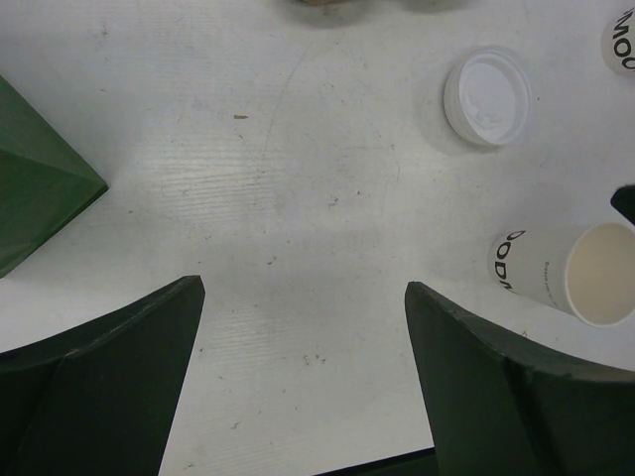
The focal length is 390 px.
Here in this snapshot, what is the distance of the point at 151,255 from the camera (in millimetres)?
330

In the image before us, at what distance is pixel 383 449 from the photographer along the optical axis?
39.5 centimetres

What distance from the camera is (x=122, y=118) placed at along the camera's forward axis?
1.045 feet

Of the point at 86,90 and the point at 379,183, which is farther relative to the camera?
the point at 379,183

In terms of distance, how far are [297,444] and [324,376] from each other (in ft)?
0.232

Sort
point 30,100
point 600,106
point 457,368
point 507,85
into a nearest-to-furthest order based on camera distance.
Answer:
point 457,368 < point 30,100 < point 507,85 < point 600,106

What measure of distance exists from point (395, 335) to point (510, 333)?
30.8 cm

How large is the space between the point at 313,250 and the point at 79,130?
0.218 meters

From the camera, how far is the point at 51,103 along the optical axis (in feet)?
1.001

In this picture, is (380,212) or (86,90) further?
(380,212)

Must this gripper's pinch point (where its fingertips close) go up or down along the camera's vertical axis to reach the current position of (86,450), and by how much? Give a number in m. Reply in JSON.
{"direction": "down", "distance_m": 0.025}

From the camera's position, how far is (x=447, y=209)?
397mm

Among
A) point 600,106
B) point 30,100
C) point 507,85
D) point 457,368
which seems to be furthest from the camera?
point 600,106

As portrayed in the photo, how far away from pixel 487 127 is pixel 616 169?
0.194 metres

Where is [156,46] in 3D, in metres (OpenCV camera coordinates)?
(-0.132, -0.163, 0.321)

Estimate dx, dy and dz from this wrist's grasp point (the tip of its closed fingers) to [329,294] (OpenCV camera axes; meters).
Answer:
(0.019, 0.032, 0.222)

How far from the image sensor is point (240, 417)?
0.357m

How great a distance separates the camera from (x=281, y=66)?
34.8 centimetres

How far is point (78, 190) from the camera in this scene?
256mm

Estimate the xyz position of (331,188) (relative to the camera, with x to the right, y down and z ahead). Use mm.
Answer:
(15, -50, 366)

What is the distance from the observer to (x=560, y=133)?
425 mm

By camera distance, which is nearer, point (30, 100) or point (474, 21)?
point (30, 100)

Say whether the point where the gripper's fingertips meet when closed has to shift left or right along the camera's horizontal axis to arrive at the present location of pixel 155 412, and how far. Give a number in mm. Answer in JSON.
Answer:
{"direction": "left", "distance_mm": 40}

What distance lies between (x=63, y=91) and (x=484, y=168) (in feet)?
1.283

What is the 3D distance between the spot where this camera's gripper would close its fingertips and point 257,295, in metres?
0.213

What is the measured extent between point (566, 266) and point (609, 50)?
28.9 cm

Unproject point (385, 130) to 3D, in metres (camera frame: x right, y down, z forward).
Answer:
(0.067, -0.108, 0.375)
